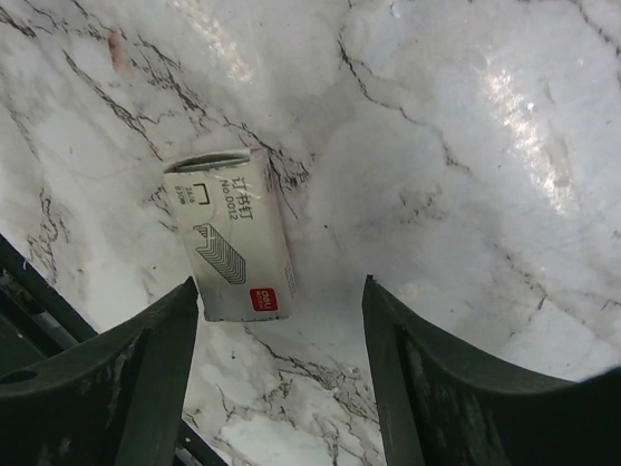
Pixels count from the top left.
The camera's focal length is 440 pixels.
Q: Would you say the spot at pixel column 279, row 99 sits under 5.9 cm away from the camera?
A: No
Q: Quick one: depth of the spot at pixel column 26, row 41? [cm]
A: About 13.5 cm
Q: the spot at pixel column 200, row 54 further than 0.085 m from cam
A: Yes
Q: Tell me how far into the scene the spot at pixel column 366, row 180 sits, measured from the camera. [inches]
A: About 5.5 in
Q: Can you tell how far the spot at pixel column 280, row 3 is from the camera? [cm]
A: About 12.1 cm
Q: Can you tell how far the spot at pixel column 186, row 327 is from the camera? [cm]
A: About 12.9 cm
